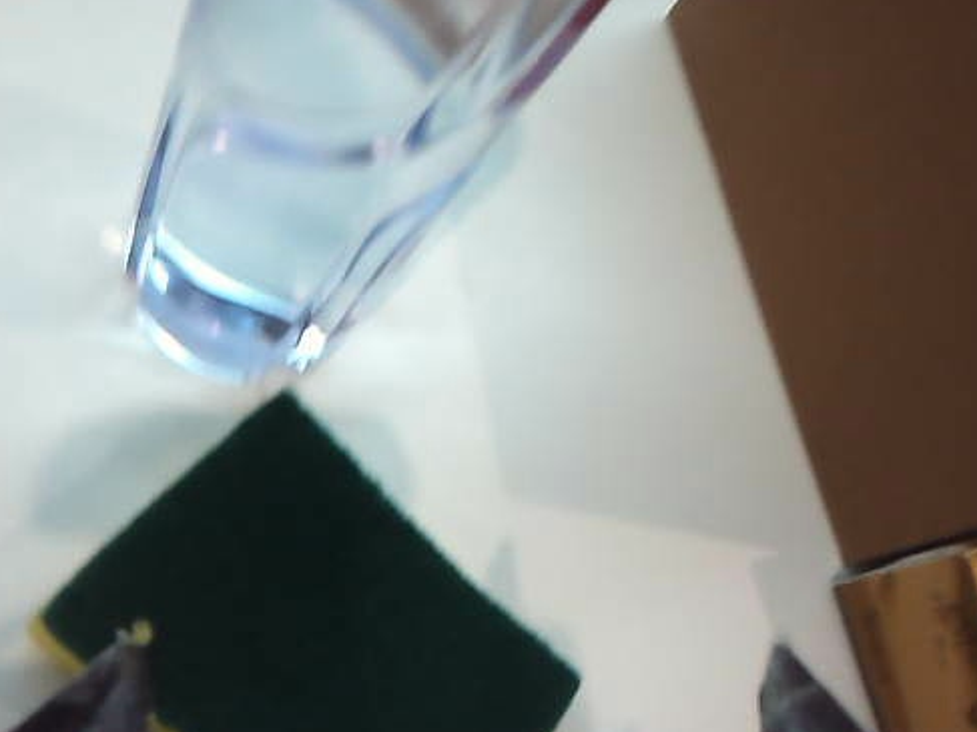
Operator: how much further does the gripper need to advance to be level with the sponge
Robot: 2.8 inches
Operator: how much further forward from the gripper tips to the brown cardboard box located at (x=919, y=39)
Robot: 8.7 inches
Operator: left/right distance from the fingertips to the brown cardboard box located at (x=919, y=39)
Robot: right: 4.9 inches
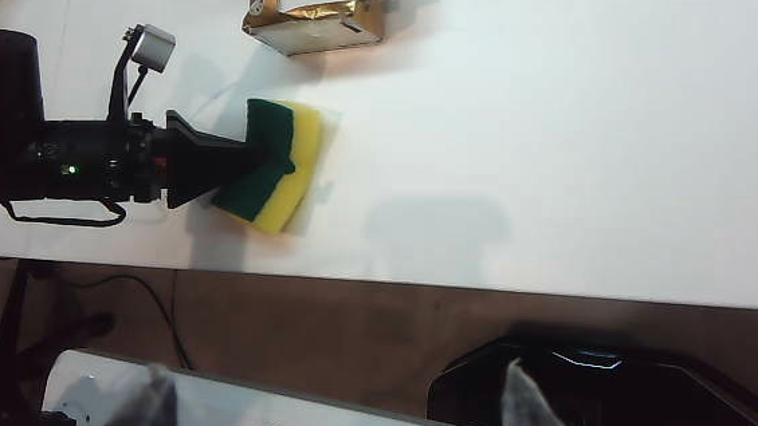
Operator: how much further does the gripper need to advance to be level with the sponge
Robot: 12.4 inches
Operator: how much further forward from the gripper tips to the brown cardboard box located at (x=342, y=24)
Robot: 13.8 inches
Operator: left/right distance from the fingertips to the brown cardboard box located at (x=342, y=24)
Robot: left: 1.5 inches
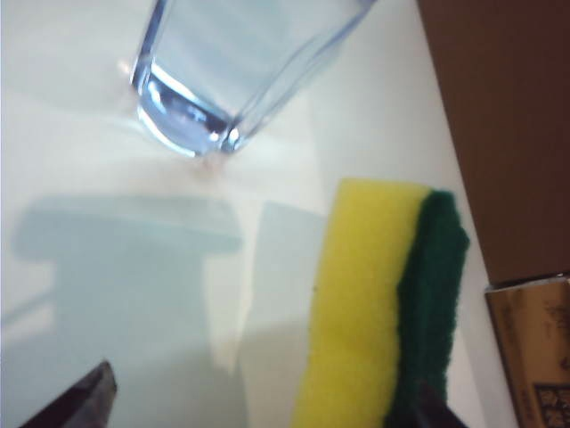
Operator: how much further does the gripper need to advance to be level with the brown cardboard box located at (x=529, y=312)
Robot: 4.7 inches
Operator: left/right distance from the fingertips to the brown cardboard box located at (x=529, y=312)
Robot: right: 5.8 inches
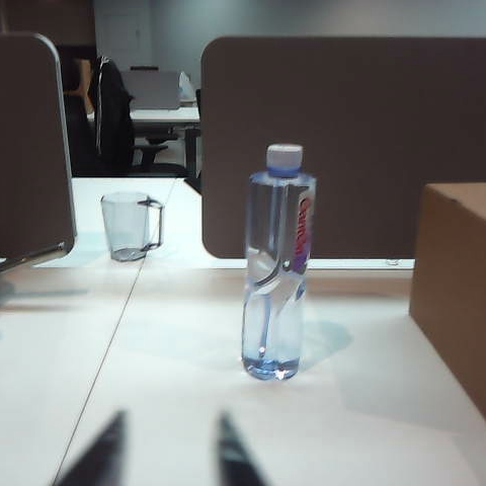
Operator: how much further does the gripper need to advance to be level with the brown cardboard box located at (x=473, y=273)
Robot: 12.1 inches
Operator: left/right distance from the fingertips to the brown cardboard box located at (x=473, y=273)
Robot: right: 9.8 inches
